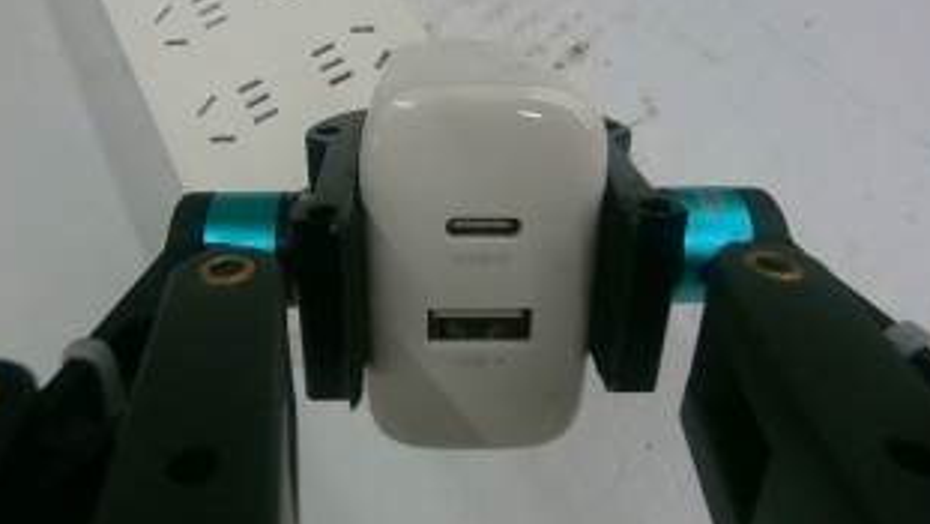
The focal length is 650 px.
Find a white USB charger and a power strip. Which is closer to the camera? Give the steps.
White USB charger: at (479, 247), depth ≈ 9.1 cm
Power strip: at (240, 7), depth ≈ 21.3 cm
Compare the depths: 9.1 < 21.3
Closer to the camera: white USB charger
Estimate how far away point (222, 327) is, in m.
0.065
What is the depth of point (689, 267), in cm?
8.5
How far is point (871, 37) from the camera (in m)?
0.225
